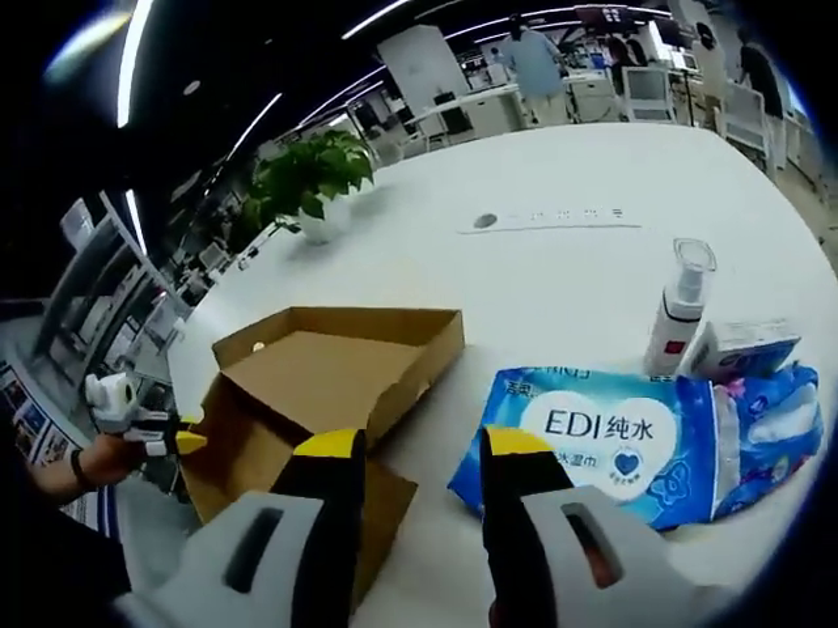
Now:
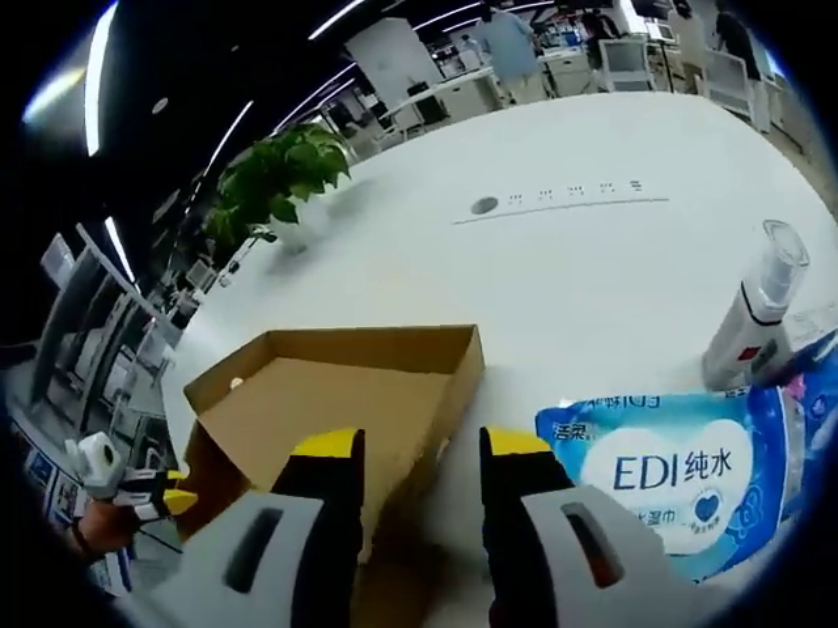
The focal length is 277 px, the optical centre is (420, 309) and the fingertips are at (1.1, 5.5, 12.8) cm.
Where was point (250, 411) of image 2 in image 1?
[271, 371]
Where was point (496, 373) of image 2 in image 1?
[474, 350]
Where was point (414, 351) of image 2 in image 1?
[412, 327]
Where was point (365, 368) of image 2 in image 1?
[371, 340]
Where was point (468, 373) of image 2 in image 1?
[449, 344]
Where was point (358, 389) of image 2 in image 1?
[365, 353]
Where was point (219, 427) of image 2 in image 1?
[241, 378]
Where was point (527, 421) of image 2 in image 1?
[489, 384]
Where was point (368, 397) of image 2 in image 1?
[372, 359]
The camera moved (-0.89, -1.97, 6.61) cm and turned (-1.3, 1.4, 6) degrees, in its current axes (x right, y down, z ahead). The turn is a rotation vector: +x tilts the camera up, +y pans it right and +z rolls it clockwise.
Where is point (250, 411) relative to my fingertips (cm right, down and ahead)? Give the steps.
Match in image 1: (271, 371)
Lens distortion: too large to triangulate
Depth ≈ 22.3 cm
Right of the camera ≈ -16.8 cm
Down from the camera ≈ 10.1 cm
Offset = (right, down, depth) - fingertips = (-16.8, 10.1, 22.3) - (1.1, 5.5, 12.8) = (-17.9, 4.6, 9.5) cm
Would the fingertips close on that exact spot? no
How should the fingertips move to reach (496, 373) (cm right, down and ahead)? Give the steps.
Match in image 1: (474, 350)
Lens distortion: small
With the camera's turn undone = (474, 350) rotated by (1.3, -1.4, -6) degrees = (470, 338)
Disparity in y = 338 - 373 = -35 px
Pixels from centre = 338 - 309 = 29 px
Depth = (focal length · move down - pixels from centre · move ahead) / disparity = (277 · (-1.97) - 29 · 6.61) / (-35) = (-545.69 - 191.69) / (-35) = -737.38 / (-35) = 21.1 cm
Right of the camera ≈ 6.1 cm
Down from the camera ≈ 5.1 cm
Offset = (right, down, depth) - fingertips = (6.1, 5.1, 21.1) - (1.1, 5.5, 12.8) = (5.0, -0.4, 8.3) cm
Would the fingertips close on that exact spot? no
